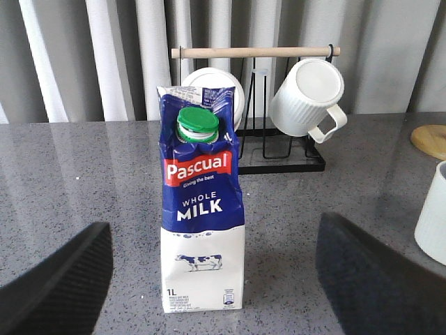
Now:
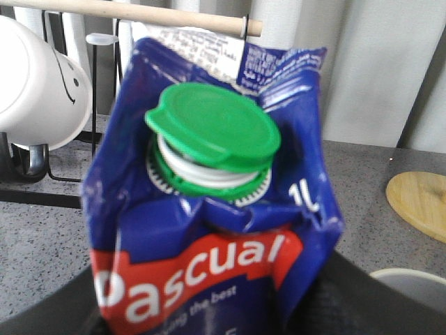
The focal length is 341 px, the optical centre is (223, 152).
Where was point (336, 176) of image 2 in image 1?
[377, 136]
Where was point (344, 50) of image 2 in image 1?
[366, 51]
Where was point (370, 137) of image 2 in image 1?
[388, 108]
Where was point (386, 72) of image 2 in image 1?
[396, 62]
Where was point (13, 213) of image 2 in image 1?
hidden
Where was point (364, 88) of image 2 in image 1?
[381, 75]
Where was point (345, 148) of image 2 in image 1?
[373, 118]
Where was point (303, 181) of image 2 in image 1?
moved
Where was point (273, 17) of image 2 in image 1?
[321, 37]
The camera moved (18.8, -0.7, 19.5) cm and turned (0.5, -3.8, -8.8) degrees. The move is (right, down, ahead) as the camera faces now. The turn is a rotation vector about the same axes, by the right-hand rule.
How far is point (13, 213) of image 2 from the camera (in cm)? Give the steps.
Match in image 1: hidden, so can't triangulate
Estimated depth ≈ 31.0 cm
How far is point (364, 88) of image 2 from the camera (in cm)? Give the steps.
Match in image 1: (381, 75)
Lens distortion: small
Without the rotation = (381, 75) rotated by (-0.5, 3.8, 8.8) degrees = (419, 103)
Parallax in x = 419 − 364 = 55 px
Pixels from centre = 419 − 223 = 196 px
Depth = (focal length × move right − pixels from centre × move ahead) ÷ parallax = (341 × 18.8 − 196 × 19.5) ÷ 55 = (6410.8 − 3822) ÷ 55 = 2588.8 ÷ 55 = 47.1 cm
